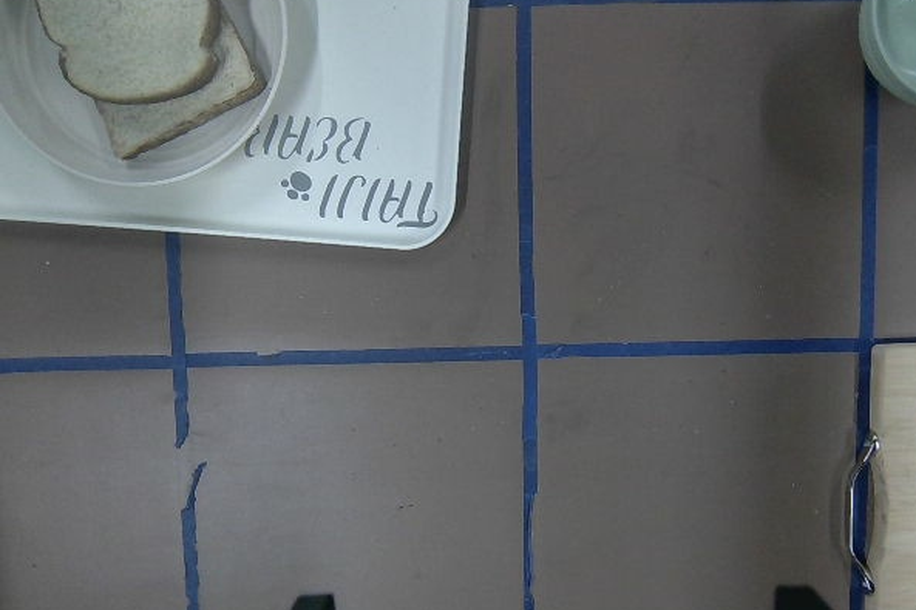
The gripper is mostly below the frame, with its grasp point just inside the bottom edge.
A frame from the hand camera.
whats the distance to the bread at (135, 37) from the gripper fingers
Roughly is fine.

17 in.

